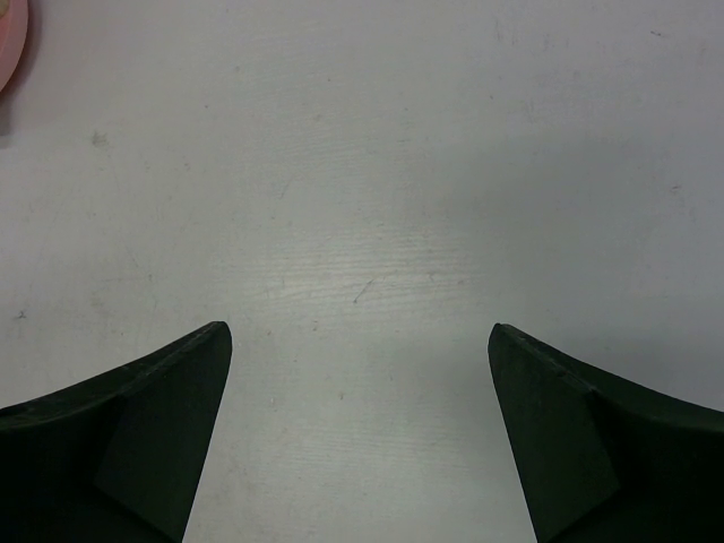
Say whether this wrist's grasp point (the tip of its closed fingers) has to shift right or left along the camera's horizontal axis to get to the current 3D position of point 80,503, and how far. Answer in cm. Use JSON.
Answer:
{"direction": "left", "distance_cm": 4.3}

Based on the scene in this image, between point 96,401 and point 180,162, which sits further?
point 180,162

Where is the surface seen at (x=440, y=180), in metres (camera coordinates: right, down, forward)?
(0.057, -0.063, 0.313)

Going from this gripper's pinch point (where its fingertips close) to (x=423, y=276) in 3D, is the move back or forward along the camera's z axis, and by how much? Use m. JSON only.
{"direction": "forward", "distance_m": 0.161}

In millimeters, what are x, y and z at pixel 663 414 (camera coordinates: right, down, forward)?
(48, 23, 70)

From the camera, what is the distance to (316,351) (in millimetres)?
325

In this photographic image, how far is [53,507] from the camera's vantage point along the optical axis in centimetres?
6.7

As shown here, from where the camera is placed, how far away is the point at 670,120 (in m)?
0.280

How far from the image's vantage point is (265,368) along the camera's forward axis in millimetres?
333

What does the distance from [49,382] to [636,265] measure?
464 mm

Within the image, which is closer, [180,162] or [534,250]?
[534,250]

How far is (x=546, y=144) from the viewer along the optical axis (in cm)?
29.7

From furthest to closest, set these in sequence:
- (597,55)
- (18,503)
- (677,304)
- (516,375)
(597,55) → (677,304) → (516,375) → (18,503)

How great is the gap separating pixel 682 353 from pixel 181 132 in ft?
1.294

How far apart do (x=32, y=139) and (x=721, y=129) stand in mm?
543

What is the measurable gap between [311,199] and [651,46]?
0.249m

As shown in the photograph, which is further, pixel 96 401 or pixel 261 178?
pixel 261 178

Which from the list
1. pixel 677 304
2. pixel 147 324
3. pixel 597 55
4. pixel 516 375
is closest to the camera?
pixel 516 375

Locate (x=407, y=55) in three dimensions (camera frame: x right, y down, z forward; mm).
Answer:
(35, -157, 326)

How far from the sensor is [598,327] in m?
0.281

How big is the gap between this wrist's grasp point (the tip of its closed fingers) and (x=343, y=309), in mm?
174

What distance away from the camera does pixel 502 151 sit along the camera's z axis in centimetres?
30.4

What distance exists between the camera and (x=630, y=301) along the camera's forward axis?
0.911 feet

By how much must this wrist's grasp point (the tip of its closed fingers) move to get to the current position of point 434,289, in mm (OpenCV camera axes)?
(55, -6, 158)

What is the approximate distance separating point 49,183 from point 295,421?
30.8 centimetres

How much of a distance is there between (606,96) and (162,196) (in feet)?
1.113

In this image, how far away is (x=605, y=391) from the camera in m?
0.085
